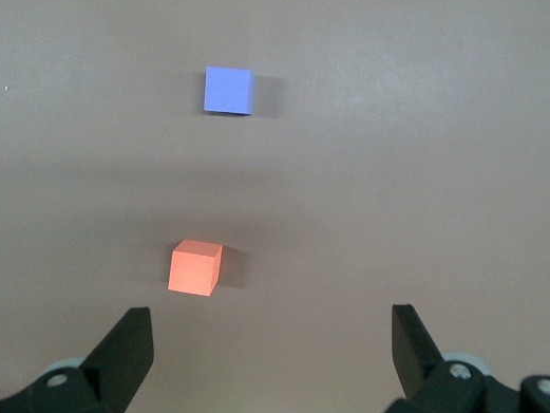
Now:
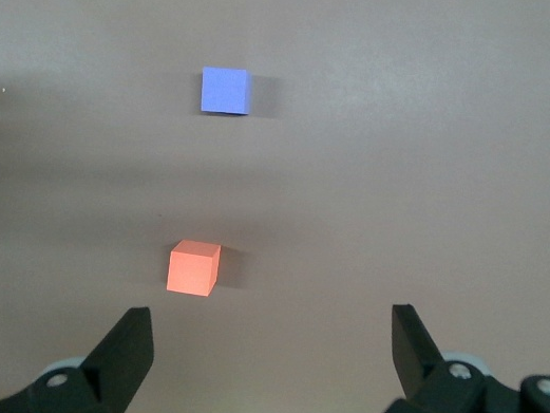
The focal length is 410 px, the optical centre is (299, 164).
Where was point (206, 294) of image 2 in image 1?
[207, 294]
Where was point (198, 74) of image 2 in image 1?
[202, 74]
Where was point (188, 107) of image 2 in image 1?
[191, 107]
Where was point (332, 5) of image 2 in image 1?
[335, 6]
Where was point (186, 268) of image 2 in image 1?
[187, 268]
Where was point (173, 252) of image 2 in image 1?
[175, 252]
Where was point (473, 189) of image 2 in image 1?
[475, 191]
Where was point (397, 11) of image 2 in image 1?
[400, 12]
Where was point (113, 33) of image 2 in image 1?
[116, 32]
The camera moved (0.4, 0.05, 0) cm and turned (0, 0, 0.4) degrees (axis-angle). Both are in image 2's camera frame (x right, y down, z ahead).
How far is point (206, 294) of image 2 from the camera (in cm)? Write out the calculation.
Same point in image 1: (207, 294)
Lens distortion: small
Corrected for the turn = (207, 294) rotated by (0, 0, -0.4) degrees = (208, 295)
Parallax in x = 208 - 206 = 2 px, too small to triangulate
Depth by eye ≈ 59.9 cm
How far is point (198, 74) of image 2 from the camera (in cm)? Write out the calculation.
Same point in image 1: (202, 74)
Lens distortion: small
Corrected for the turn = (202, 74) rotated by (0, 0, -0.4) degrees = (201, 75)
Parallax in x = 201 - 198 = 3 px, too small to triangulate
Depth by eye ≈ 61.8 cm
